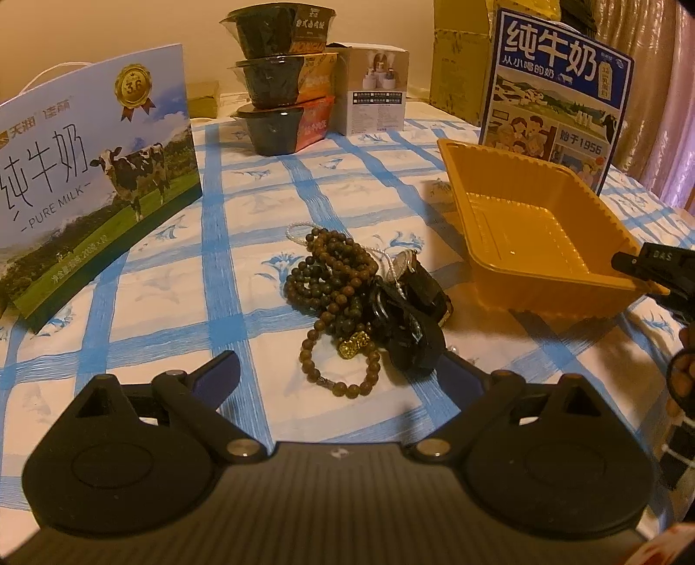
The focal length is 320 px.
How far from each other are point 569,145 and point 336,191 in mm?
364

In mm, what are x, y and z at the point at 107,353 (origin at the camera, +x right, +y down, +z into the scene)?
(-177, 60, 197)

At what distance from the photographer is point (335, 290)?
0.23 meters

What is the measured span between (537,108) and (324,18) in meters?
0.37

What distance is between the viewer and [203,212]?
0.35 meters

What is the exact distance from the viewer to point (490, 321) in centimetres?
23.4

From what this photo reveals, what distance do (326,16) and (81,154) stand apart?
44.2 centimetres

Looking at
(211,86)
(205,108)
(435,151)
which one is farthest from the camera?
(211,86)

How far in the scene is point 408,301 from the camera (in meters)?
0.23

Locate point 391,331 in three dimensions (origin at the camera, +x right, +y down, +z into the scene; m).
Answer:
(0.034, 0.036, 0.202)

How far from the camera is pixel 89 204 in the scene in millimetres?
234

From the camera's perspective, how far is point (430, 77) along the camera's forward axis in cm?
108.5

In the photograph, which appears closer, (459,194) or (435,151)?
(459,194)

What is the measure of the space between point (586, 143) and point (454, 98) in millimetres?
569

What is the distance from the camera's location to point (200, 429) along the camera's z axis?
0.213 ft

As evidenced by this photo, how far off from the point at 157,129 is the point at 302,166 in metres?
0.22

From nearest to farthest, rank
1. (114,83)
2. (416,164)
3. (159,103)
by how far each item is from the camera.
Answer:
(114,83), (159,103), (416,164)

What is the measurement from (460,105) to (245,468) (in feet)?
3.26

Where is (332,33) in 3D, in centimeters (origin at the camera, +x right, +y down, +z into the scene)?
(-2.0, -85.1, 90.5)

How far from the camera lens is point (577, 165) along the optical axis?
0.38 meters

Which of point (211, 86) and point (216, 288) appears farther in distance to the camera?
point (211, 86)

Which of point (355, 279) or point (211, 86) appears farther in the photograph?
point (211, 86)

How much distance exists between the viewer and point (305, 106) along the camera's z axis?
0.47 m
